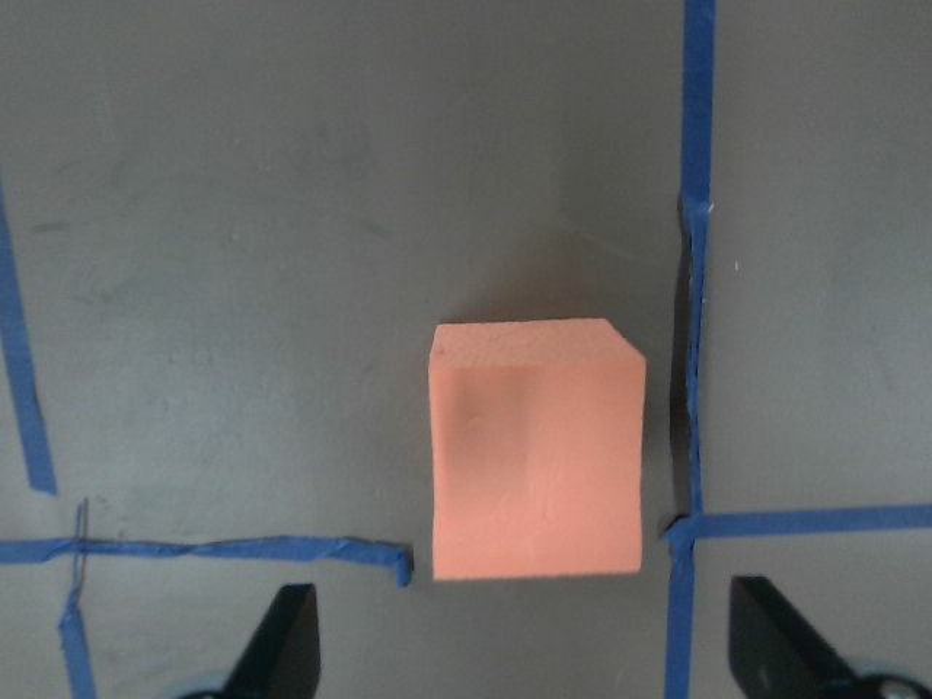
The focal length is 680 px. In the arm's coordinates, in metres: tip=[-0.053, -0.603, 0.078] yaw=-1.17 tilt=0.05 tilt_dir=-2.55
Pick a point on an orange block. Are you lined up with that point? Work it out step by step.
Orange block: at (539, 399)
Going straight down, the gripper lands at: (511, 543)
Offset right in the picture: about 0.008 m
Offset up in the picture: about 0.041 m
Picture right, in the arm's axes = (cos(yaw), sin(yaw)) = (cos(-1.17), sin(-1.17)) = (0.390, -0.921)
Picture up, in the arm's axes = (-sin(yaw), cos(yaw)) = (0.921, 0.390)
Move = offset right * picture right + offset up * picture up = 0.008 * (0.390, -0.921) + 0.041 * (0.921, 0.390) = (0.041, 0.009) m
New position = tip + move = (-0.053, -0.603) + (0.041, 0.009) = (-0.012, -0.594) m
Length of the move = sqrt(0.041^2 + 0.009^2) = 0.042 m
Lined up (within 0.02 m)? 0.042 >= 0.02, so no
